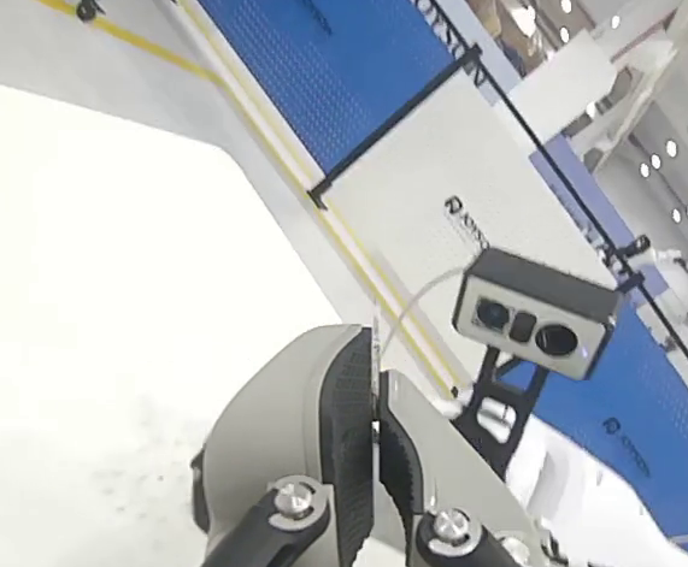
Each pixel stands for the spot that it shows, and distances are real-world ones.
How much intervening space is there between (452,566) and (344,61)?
136.09 inches

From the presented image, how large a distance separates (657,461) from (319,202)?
7.880 feet

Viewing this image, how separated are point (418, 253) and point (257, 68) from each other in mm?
1379

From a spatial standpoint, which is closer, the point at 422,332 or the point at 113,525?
the point at 113,525

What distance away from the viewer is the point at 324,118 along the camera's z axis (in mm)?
3392

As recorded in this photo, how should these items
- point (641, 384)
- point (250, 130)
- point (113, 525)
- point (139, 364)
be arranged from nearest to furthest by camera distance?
point (113, 525)
point (139, 364)
point (641, 384)
point (250, 130)

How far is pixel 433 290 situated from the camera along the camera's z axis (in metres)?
3.318

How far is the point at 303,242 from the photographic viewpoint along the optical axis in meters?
2.867

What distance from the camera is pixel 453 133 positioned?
3164 mm

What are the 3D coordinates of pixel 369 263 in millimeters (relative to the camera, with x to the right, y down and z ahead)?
(152, -115, 3444)

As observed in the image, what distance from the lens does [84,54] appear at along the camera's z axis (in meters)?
2.265

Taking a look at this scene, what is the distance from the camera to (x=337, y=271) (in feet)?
9.863

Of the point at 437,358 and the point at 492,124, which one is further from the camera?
the point at 437,358

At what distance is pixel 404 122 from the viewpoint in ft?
10.683

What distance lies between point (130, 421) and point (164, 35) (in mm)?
3130

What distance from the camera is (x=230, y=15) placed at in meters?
3.493

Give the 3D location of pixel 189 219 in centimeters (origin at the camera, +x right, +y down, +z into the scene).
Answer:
(-14.2, -5.8, 55.8)

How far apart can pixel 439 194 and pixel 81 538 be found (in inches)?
121.13

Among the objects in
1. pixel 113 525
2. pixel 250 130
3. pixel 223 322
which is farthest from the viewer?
pixel 250 130

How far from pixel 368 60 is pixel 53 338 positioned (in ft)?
10.462

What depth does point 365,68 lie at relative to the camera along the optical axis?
3.283 metres

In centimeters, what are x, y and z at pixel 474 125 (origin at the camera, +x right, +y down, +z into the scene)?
(68.1, -81.4, 312.2)

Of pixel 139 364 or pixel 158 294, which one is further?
pixel 158 294
